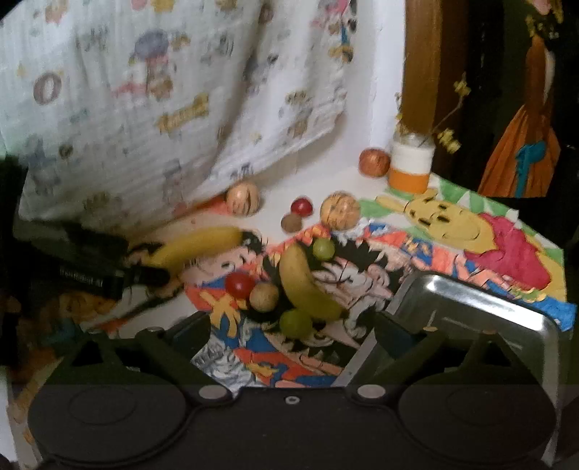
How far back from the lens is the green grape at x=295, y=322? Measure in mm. 224mm.
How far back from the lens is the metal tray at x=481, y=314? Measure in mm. 230mm.
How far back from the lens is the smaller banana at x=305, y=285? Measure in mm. 244mm.
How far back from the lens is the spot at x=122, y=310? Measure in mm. 243mm.
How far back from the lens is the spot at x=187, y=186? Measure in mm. 329mm.
